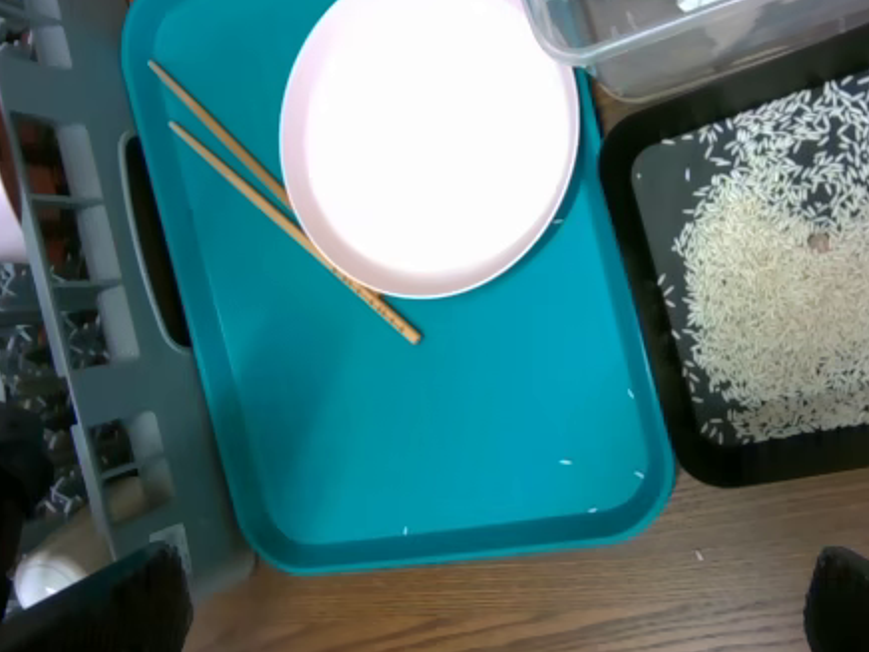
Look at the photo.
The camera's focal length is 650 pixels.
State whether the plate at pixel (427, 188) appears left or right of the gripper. Left.
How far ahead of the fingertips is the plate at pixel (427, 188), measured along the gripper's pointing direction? 314 mm.
